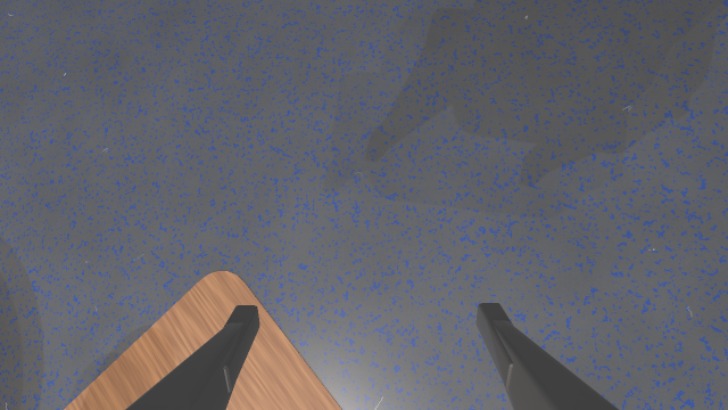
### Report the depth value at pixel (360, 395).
154 mm.

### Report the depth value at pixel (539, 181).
160 mm.

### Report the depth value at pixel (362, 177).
175 mm.

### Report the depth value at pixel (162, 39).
214 mm.

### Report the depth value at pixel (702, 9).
163 mm.

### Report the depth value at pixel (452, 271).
158 mm.

